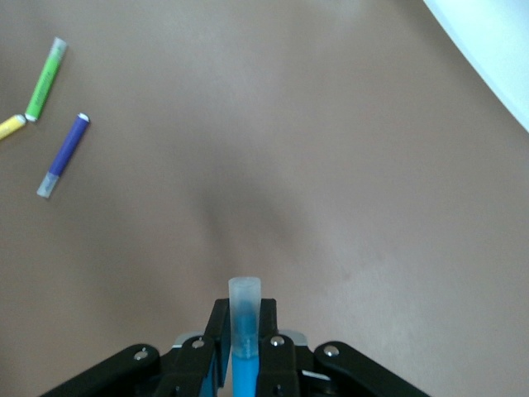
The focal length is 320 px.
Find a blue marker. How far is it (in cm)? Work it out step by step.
Position in the image: (81, 121)
Edge pixels: (41, 196), (85, 115)
Apparent span = √((85 − 41)² + (196 − 115)²) = 92 px
Physical span ≈ 13.3 cm
Depth = focal length × physical span ÷ apparent span = 320 × 13.3 ÷ 92 = 46.3 cm
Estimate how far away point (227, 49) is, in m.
0.46
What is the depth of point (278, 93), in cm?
43.9
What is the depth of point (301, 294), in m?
0.40
